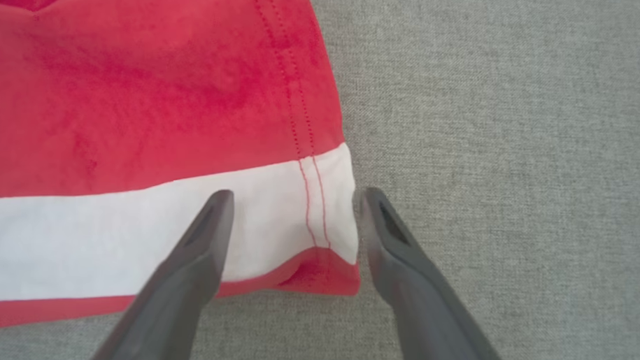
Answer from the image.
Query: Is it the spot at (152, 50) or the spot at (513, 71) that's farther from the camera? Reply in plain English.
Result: It would be the spot at (513, 71).
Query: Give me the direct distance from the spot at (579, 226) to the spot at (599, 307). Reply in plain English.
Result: My estimate is 3.3 centimeters.
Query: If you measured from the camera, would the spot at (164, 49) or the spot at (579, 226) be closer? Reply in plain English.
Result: It's the spot at (164, 49).
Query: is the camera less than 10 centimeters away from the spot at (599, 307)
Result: No
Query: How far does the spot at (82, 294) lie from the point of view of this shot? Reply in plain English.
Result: Around 12.3 centimeters.
